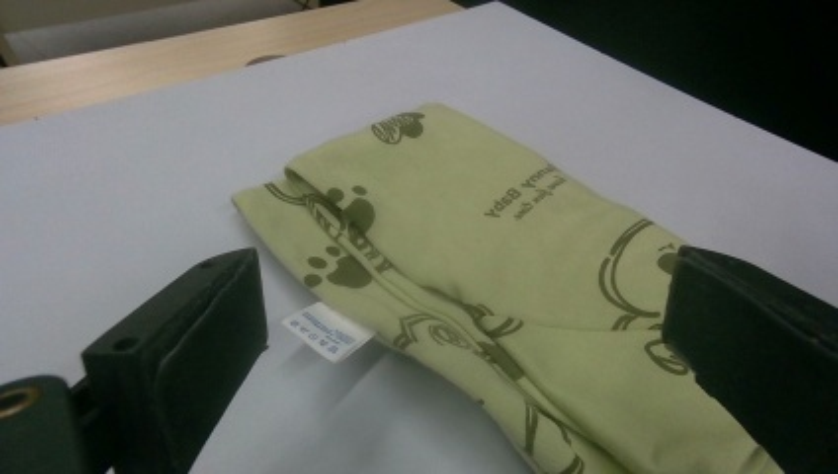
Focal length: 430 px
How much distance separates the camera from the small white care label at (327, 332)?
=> It's 14.6 centimeters away.
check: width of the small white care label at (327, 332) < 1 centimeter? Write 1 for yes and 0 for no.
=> 0
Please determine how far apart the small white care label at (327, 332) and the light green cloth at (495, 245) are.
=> Best guess: 7.9 centimeters.
